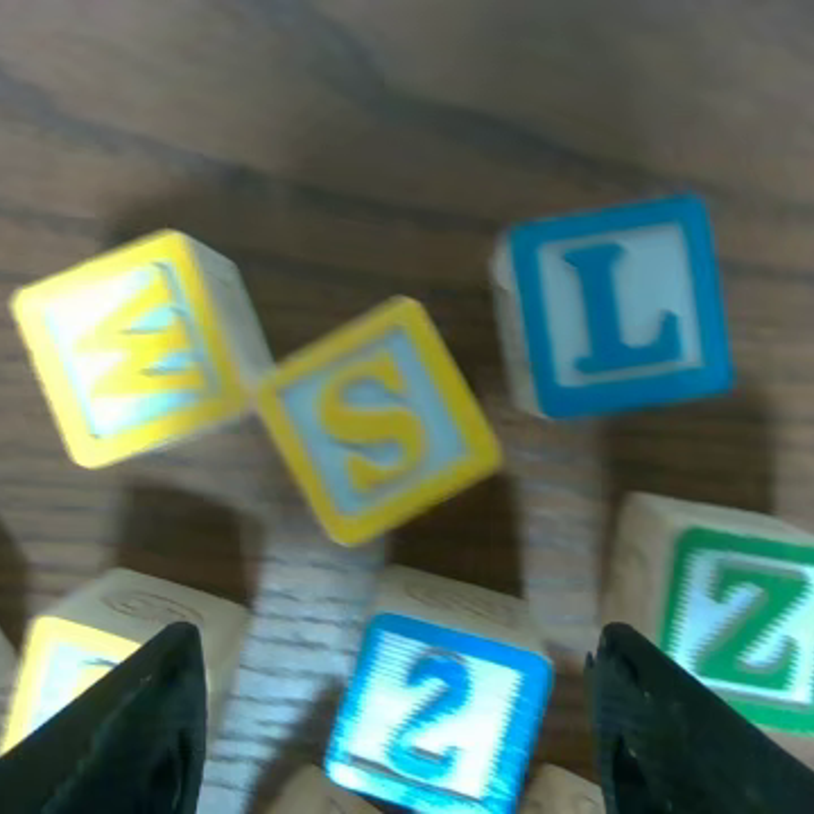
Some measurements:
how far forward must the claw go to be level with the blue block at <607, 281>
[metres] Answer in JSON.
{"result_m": 0.039}
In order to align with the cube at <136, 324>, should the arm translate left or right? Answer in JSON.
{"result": "left"}
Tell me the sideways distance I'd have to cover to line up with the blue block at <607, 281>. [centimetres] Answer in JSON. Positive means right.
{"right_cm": 3.4}
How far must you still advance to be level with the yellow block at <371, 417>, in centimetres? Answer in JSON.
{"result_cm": 3.1}
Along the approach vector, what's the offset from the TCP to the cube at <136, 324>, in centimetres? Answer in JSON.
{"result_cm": 3.9}
